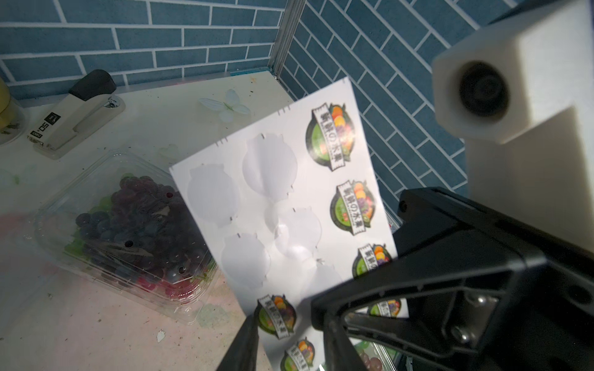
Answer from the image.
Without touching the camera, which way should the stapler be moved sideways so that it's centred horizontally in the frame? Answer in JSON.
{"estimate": "right"}

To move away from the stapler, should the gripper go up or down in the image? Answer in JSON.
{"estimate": "down"}

